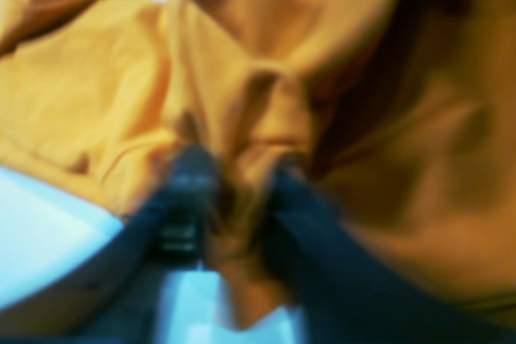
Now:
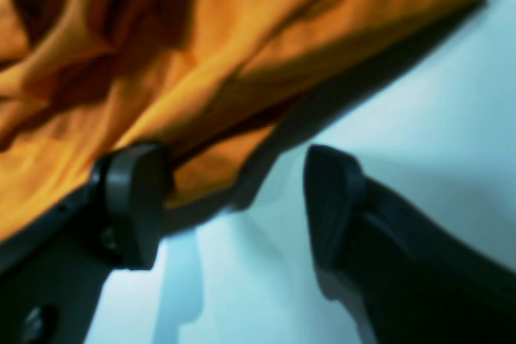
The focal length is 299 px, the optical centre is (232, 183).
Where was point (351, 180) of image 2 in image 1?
moved
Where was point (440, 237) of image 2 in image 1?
on the gripper
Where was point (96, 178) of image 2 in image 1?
moved
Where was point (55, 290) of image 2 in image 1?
on the gripper
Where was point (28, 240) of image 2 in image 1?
on the gripper
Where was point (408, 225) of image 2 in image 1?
on the gripper
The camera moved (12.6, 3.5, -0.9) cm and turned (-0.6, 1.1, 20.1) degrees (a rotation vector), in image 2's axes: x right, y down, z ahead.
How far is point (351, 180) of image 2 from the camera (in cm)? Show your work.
Same point in image 1: it moved, so can't triangulate
Depth ≈ 7.5 cm
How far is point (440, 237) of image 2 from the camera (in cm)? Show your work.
Same point in image 1: it moves with the camera, so can't triangulate
Depth ≈ 6.2 cm
